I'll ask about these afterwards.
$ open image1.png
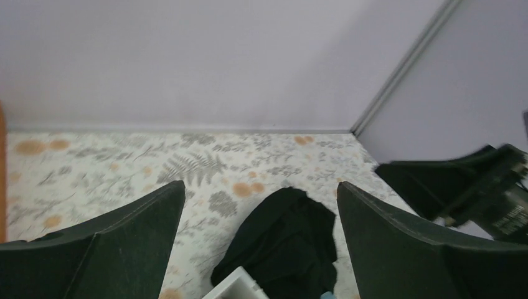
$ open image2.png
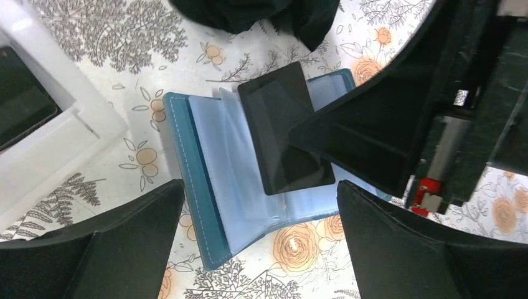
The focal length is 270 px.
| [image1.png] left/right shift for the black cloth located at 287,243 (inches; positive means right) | 1.4 |
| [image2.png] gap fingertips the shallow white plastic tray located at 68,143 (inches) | 3.9 |
